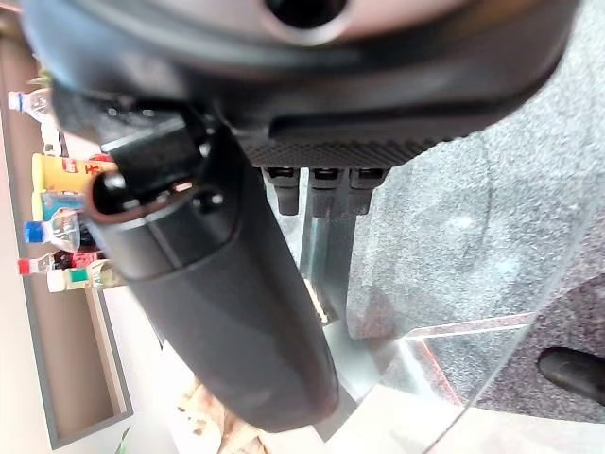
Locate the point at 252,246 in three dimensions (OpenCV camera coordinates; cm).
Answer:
(-1.2, 0.3, 7.1)

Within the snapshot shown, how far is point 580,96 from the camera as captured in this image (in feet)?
1.52

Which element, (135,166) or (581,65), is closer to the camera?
(135,166)

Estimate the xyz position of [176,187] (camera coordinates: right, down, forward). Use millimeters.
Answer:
(-27, -11, 63)

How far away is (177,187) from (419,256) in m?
0.66

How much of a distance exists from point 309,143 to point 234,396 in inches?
3.49

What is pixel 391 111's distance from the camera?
0.176 feet

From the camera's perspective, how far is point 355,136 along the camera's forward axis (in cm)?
6.2

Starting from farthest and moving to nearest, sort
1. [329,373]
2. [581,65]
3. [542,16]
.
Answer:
[581,65] > [329,373] > [542,16]

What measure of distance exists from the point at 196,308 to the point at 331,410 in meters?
0.09

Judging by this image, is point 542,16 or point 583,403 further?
point 583,403

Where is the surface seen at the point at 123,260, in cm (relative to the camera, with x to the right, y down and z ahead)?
(-3.9, 0.5, 6.3)

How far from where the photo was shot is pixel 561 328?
0.51 m

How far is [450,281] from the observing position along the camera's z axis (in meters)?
0.61

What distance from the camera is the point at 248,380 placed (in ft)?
0.31

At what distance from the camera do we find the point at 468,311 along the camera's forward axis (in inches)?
23.36

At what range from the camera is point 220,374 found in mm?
91

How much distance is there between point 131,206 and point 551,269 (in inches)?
26.66

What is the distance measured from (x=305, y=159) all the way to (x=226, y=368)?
7.1 centimetres

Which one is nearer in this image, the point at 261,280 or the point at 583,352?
the point at 261,280

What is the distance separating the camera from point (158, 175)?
62 millimetres

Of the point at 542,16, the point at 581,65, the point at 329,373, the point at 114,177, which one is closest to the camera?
the point at 542,16

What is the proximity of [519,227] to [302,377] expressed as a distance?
0.60 meters
